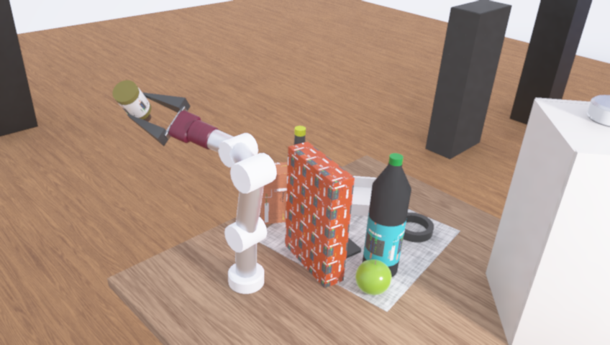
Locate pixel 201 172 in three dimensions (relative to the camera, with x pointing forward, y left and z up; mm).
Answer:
(2878, 559, 2)

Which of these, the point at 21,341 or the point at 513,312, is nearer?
the point at 513,312

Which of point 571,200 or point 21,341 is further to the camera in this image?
point 21,341

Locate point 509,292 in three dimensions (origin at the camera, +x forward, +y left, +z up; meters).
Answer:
(1.139, -0.436, -0.257)

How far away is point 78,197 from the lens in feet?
8.59

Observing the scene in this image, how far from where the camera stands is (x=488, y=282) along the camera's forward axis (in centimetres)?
128.9

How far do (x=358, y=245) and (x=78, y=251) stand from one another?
141.3 cm

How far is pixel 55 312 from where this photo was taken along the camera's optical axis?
196.3 centimetres

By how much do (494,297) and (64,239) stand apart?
1.84 m

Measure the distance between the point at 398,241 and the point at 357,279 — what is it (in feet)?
0.42

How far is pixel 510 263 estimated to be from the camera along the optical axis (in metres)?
1.15

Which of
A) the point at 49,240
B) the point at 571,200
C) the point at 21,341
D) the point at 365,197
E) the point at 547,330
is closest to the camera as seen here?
the point at 571,200

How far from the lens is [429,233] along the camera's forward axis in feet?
4.63

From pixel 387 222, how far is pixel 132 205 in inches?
67.43

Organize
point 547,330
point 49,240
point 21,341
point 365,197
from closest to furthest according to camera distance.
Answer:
point 547,330
point 365,197
point 21,341
point 49,240

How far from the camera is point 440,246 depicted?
4.586ft

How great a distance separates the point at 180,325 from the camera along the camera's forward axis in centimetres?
112.4

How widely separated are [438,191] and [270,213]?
1.782 feet

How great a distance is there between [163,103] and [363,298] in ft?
2.21

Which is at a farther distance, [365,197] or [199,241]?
[365,197]

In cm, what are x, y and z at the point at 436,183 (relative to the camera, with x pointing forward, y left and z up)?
(288.9, -70.9, -6.0)

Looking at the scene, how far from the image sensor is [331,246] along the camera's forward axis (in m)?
1.19

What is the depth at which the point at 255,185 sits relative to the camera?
1.05 m
